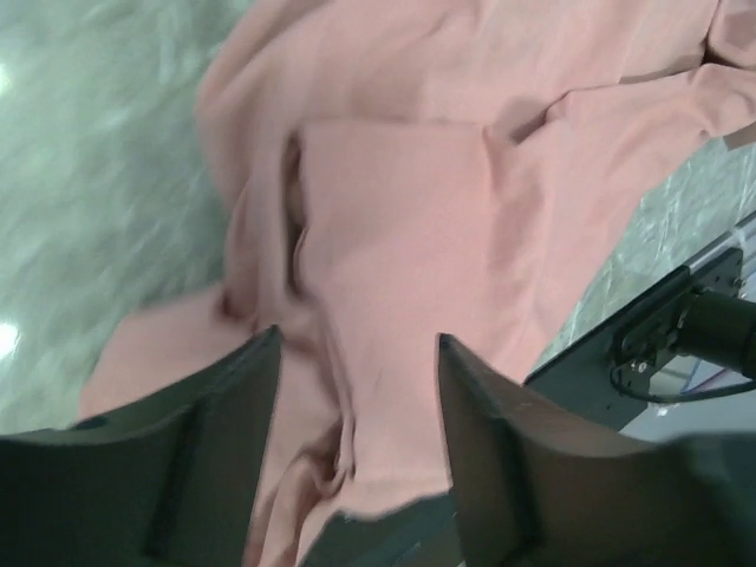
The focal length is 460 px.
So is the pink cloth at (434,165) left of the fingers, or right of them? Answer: right
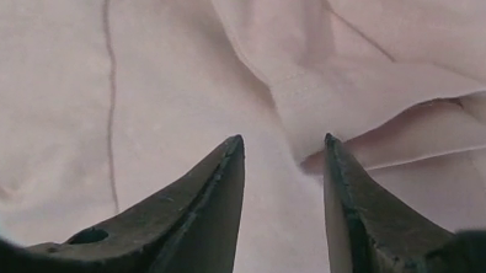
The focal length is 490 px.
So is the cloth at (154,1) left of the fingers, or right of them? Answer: left
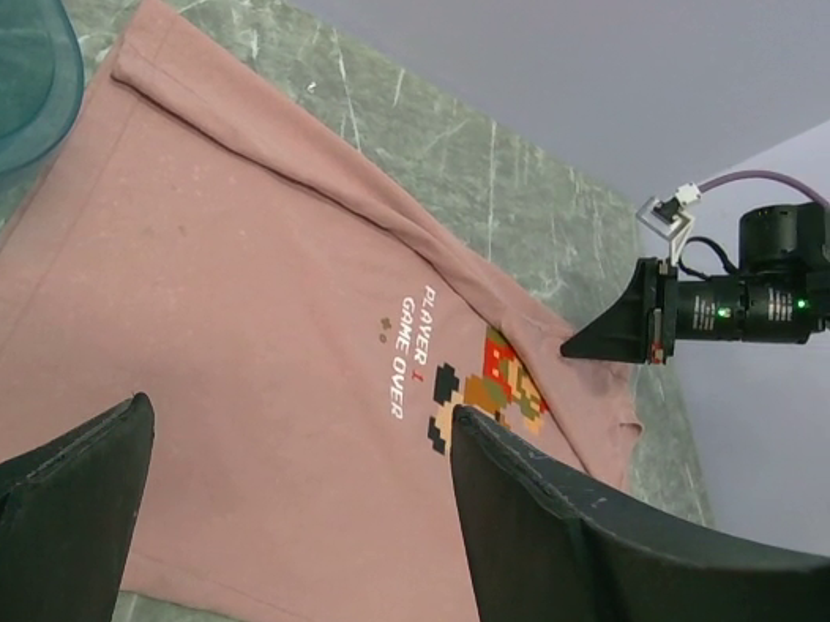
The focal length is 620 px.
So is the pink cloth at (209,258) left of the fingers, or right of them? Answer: left
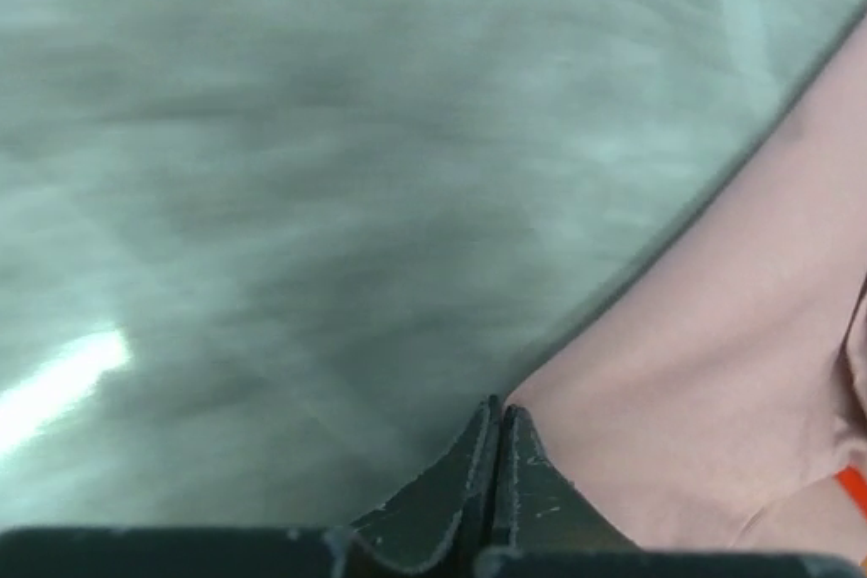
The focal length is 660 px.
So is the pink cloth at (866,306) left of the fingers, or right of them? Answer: right
